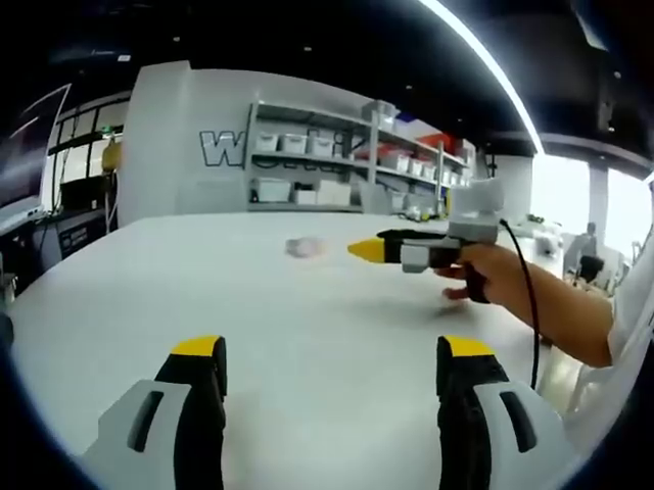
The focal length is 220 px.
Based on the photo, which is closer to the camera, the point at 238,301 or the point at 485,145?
the point at 238,301

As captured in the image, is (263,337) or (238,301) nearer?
(263,337)

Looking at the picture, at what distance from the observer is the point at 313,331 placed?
0.675 ft

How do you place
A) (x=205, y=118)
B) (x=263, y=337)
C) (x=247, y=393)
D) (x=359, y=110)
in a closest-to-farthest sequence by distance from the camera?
(x=247, y=393)
(x=263, y=337)
(x=205, y=118)
(x=359, y=110)

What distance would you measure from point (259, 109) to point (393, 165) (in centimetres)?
205.7

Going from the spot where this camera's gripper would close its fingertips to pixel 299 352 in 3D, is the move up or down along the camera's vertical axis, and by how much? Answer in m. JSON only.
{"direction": "down", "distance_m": 0.043}

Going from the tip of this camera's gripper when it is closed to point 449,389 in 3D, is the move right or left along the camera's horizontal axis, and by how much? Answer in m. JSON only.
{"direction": "right", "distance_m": 0.051}

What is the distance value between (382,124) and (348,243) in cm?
286.5

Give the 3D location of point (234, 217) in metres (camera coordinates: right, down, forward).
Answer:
(-0.430, -0.124, 0.902)

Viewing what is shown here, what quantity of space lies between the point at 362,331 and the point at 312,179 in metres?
3.027

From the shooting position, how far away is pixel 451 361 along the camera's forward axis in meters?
0.079

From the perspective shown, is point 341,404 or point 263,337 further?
point 263,337

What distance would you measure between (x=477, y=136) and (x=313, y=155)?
13.925ft

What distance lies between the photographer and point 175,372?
6.4cm

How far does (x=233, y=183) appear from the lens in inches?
53.46

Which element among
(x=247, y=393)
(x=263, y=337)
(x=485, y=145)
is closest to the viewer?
(x=247, y=393)

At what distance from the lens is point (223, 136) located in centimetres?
227.9

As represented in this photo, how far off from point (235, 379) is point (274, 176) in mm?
2911

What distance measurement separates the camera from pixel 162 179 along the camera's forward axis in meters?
1.974

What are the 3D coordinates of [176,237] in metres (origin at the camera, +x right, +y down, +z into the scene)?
(-0.444, -0.024, 0.512)

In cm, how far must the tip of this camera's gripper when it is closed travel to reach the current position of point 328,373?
5.7

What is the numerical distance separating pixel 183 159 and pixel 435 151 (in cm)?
385.5

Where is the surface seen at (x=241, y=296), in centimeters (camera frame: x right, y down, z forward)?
(-11.4, 6.5, 25.7)

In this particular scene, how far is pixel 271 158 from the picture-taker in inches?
101.74

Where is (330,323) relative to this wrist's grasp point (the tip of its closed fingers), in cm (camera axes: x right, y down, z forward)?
(0.2, 3.2, 9.7)

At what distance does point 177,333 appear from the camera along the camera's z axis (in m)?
0.163

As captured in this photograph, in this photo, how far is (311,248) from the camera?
1.481 ft
